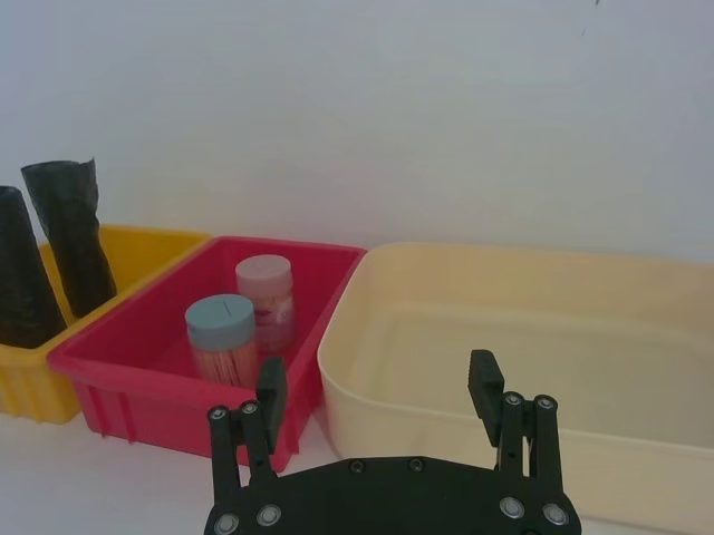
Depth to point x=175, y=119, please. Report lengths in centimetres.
Roughly 54.0 centimetres.
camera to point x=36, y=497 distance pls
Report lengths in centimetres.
The depth is 28.3 centimetres.
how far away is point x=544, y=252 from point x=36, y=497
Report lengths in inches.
Roughly 18.3 inches in a straight line.
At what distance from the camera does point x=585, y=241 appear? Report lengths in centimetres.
Close to 49.6 centimetres.
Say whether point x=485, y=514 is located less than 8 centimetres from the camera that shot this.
No.
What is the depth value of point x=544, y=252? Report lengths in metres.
0.452 metres, roughly.
